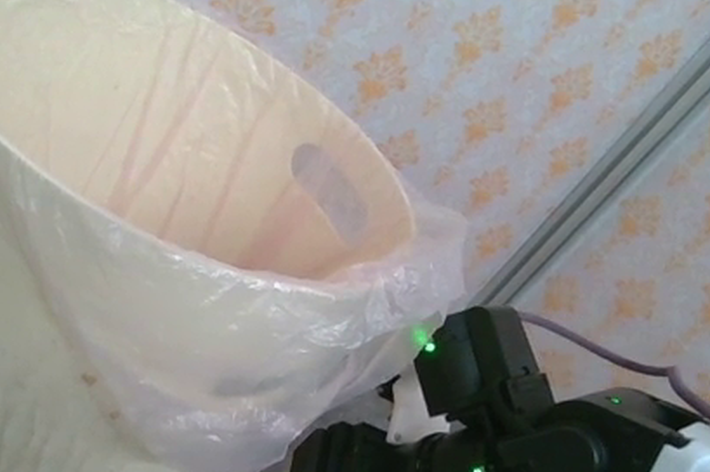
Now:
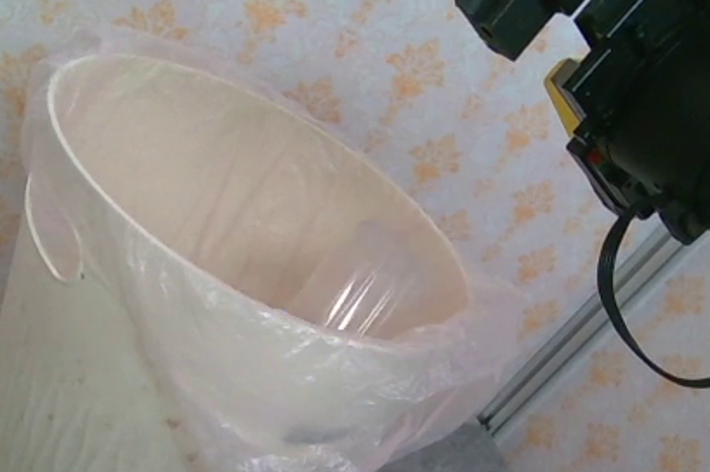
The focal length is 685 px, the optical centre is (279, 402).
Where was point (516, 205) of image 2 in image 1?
[467, 124]
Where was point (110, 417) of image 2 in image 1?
[20, 374]
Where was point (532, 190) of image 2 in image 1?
[483, 107]
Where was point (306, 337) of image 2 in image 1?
[225, 281]
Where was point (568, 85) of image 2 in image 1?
moved
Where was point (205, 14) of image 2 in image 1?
out of view
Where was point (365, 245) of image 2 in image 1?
[303, 172]
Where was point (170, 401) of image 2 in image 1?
[83, 356]
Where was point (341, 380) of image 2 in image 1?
[268, 328]
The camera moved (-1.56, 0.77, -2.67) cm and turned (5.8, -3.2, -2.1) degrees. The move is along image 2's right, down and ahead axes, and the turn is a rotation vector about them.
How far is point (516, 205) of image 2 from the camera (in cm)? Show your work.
Same point in image 1: (467, 124)
Lens distortion: small
With the camera's turn undone = (467, 124) rotated by (-5.8, 3.2, 2.1) degrees = (510, 205)
Shift in x = 510 − 516 = -6 px, too small to triangulate
Depth by eye ≈ 71.7 cm
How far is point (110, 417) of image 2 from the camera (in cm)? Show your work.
Same point in image 1: (20, 374)
Lens distortion: small
With the camera's turn undone = (20, 374) rotated by (-5.8, 3.2, 2.1) degrees = (63, 435)
Shift in x = 63 − 110 = -47 px
Pixels from centre = 63 − 279 = -216 px
Depth = (focal length × move right − pixels from centre × move ahead) / shift = (685 × (-1.56) − (-216) × (-2.67)) / (-47) = (-1068.6 − 576.72) / (-47) = -1645.32 / (-47) = 35.0 cm
